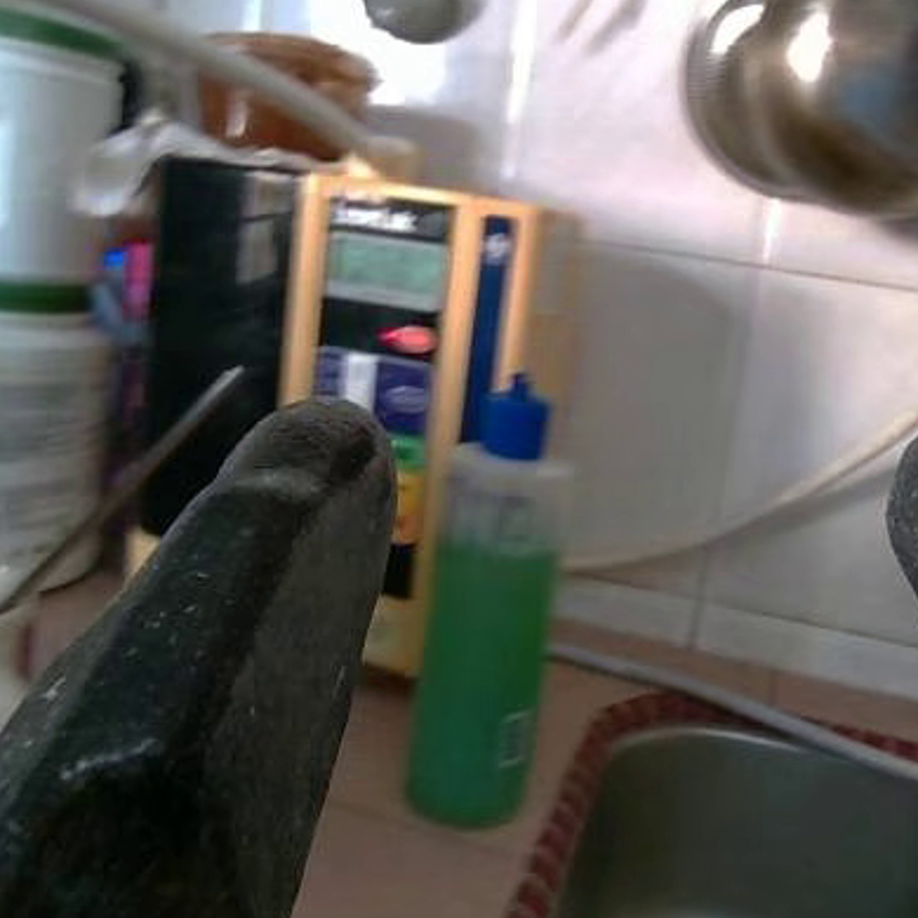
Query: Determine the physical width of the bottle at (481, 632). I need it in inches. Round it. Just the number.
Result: 2
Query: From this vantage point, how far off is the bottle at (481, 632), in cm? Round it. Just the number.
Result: 42
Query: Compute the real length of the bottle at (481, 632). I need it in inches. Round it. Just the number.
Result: 8
